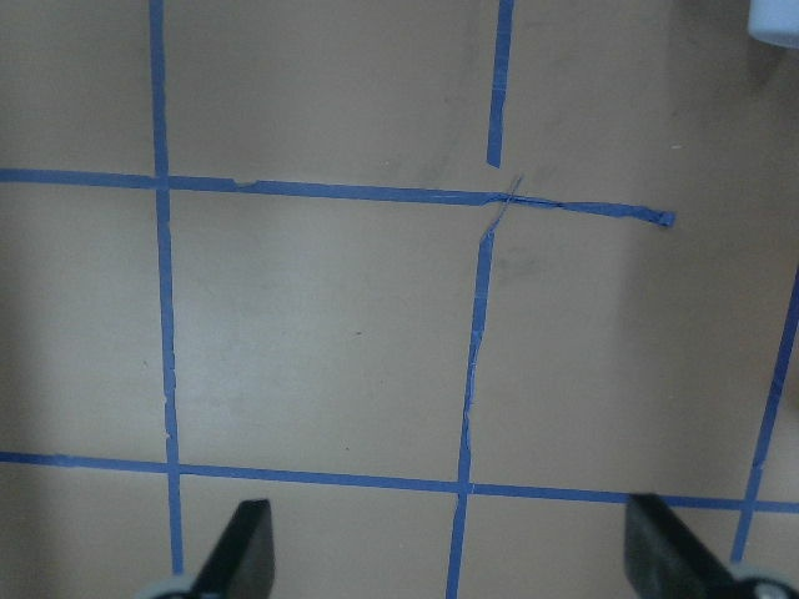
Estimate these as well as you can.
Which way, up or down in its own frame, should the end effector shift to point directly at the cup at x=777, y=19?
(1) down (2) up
2

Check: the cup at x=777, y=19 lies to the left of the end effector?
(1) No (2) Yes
1

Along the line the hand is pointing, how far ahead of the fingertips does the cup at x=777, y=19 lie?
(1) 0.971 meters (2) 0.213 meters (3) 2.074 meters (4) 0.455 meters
2

